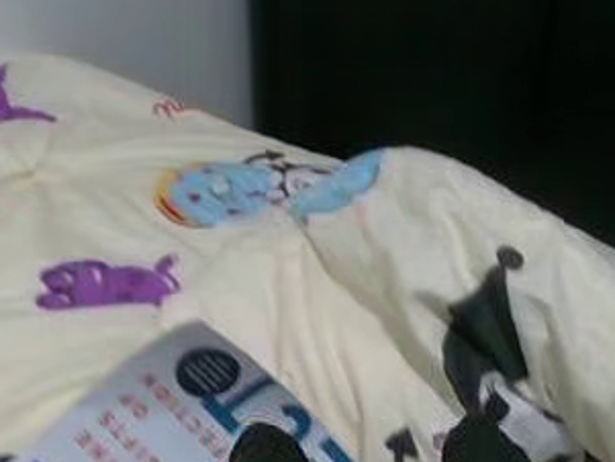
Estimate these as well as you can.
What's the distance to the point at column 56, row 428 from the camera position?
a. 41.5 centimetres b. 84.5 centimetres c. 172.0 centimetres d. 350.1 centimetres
a
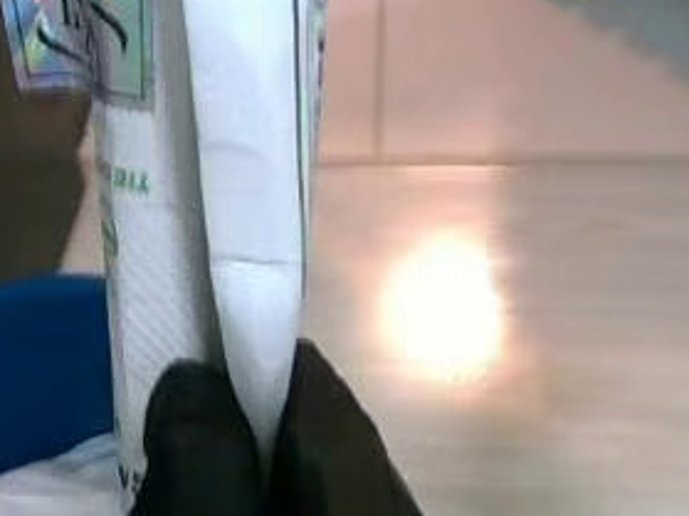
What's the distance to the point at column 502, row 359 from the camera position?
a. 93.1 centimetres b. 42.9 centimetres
a
